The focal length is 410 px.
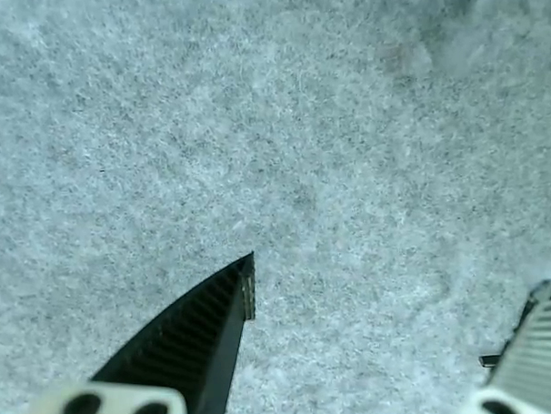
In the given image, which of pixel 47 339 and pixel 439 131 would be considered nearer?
pixel 439 131

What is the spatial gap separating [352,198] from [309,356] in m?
0.084

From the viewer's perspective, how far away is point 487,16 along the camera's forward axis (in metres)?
0.139

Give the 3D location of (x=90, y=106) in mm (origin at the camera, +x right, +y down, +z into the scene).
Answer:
(-66, -36, 149)

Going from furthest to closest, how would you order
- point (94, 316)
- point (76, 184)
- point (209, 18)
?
point (94, 316) → point (76, 184) → point (209, 18)

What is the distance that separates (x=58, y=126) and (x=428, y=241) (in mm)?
153

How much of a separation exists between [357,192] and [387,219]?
1.8 centimetres

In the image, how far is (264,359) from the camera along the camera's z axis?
0.198m

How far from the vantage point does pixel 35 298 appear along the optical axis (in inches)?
7.14

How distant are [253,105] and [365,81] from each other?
0.041 metres

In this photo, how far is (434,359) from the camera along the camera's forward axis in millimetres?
201

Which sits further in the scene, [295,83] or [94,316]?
[94,316]

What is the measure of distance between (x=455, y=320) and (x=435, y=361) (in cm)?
2.6

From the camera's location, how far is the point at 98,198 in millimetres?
163

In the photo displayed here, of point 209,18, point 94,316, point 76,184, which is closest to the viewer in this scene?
point 209,18

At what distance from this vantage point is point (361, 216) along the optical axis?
0.553 feet

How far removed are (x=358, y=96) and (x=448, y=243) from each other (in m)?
0.075

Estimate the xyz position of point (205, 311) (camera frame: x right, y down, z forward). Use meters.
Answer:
(-0.018, 0.027, 0.105)

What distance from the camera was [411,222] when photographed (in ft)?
0.559

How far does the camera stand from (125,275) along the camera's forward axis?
0.581ft

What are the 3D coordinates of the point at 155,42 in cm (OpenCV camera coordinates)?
(-4.1, -5.6, 14.0)

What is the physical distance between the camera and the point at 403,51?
14.3 centimetres

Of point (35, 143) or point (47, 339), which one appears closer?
point (35, 143)
